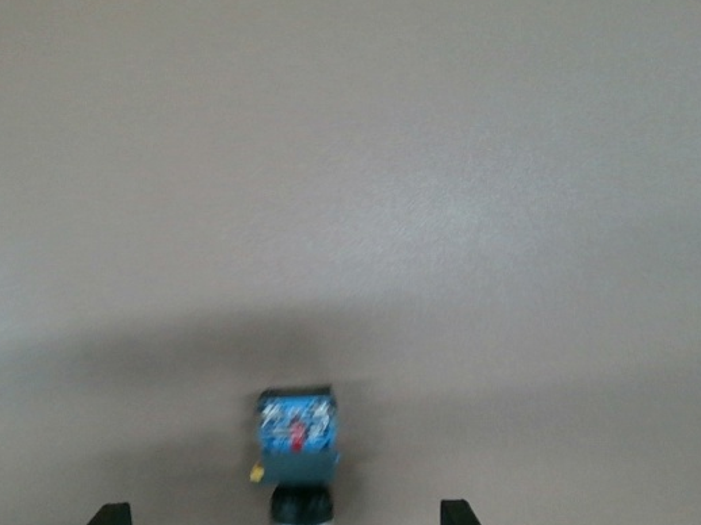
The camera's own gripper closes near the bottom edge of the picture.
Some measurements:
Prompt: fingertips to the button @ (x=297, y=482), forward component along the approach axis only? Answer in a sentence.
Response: I'd say 2.6 inches.

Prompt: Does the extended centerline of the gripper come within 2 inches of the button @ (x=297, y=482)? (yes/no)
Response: Yes

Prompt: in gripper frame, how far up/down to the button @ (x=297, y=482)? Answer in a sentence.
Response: Move 0.8 inches down.

